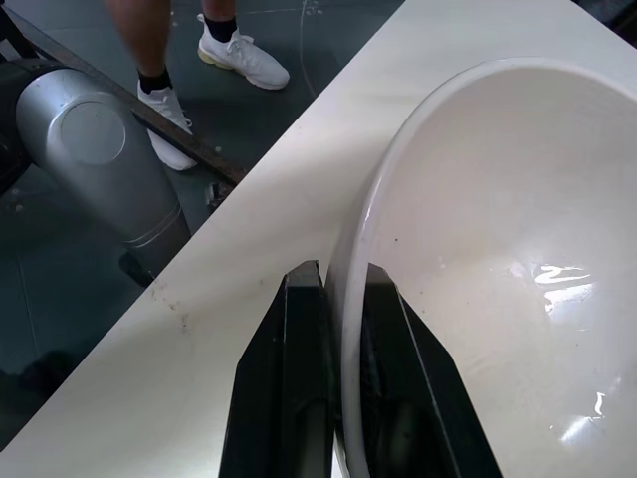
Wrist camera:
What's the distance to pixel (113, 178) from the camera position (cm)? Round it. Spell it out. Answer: thirty-four centimetres
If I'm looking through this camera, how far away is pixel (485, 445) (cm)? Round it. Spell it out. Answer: six centimetres
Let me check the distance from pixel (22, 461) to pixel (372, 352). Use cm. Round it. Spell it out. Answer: twenty centimetres
